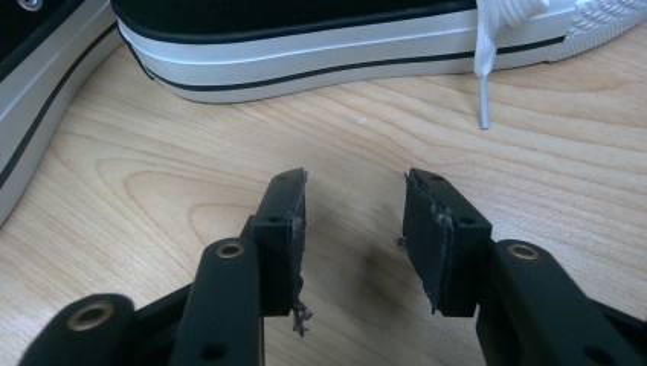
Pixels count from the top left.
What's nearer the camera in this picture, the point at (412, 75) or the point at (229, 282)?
The point at (229, 282).
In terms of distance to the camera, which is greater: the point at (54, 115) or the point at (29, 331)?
The point at (54, 115).
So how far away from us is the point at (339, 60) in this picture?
Roughly 124 mm.
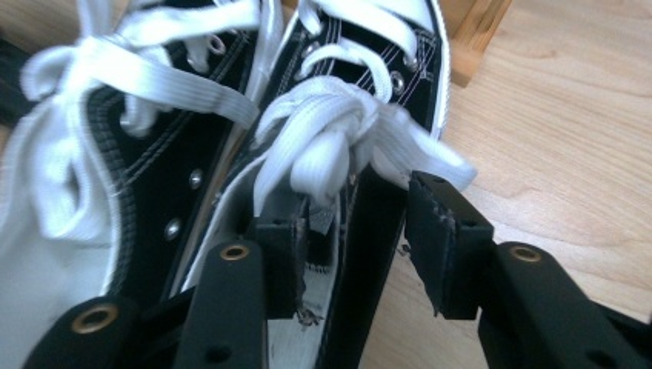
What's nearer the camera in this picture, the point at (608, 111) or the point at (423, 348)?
The point at (423, 348).
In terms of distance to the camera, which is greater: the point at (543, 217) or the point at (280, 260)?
The point at (543, 217).
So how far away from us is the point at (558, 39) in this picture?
Roughly 212 mm.
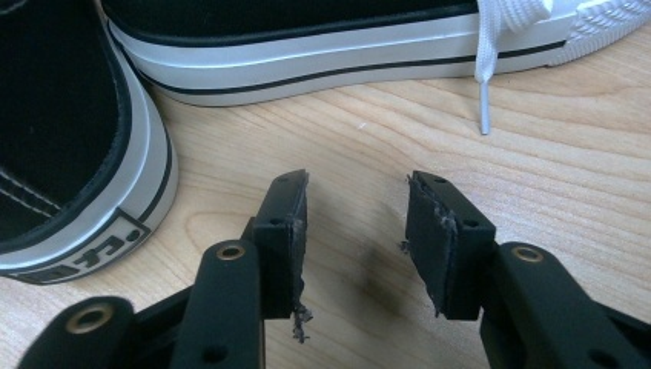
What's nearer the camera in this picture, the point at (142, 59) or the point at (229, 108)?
The point at (142, 59).
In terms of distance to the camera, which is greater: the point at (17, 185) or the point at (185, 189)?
The point at (185, 189).
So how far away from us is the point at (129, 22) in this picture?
Roughly 106 mm.
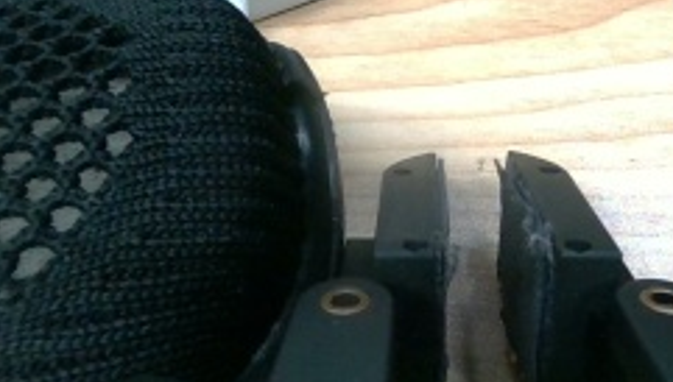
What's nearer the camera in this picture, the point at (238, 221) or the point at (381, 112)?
The point at (238, 221).
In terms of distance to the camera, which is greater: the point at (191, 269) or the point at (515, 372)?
The point at (515, 372).
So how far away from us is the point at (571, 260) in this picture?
Roughly 70 mm.
